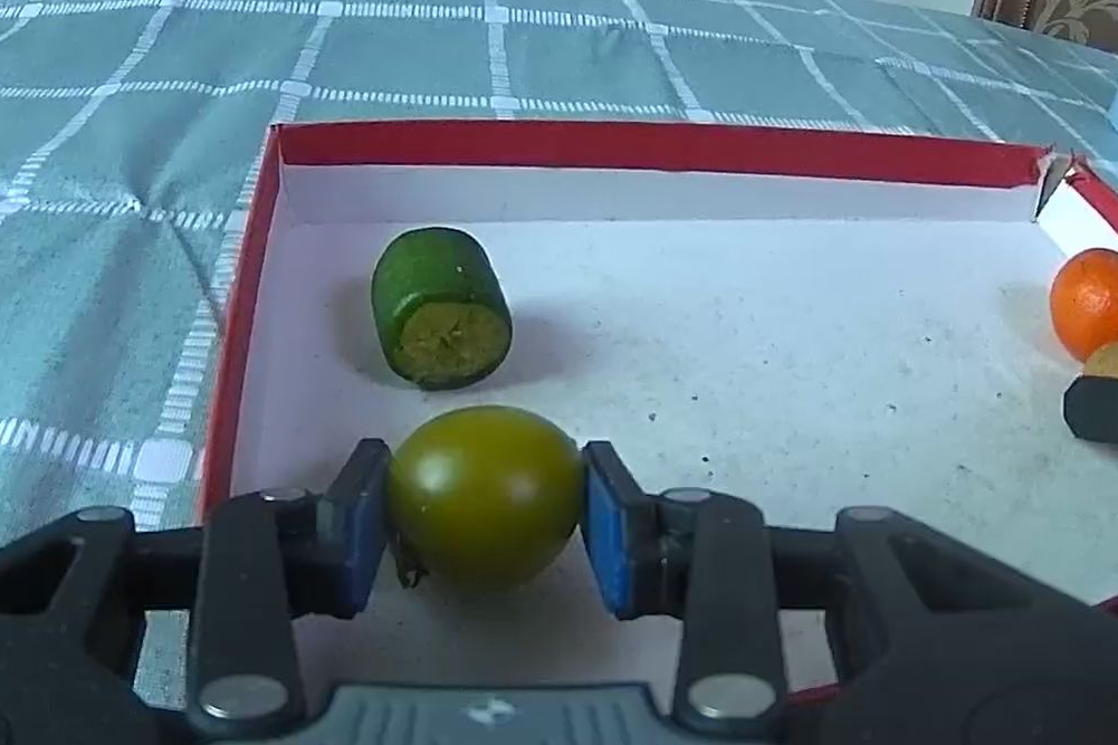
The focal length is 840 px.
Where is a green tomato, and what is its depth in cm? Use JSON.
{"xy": [486, 496], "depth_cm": 13.0}
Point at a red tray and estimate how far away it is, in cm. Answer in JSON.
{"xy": [626, 144], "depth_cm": 27.3}
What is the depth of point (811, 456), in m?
0.196
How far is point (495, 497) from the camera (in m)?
0.130
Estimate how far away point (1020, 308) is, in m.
0.258
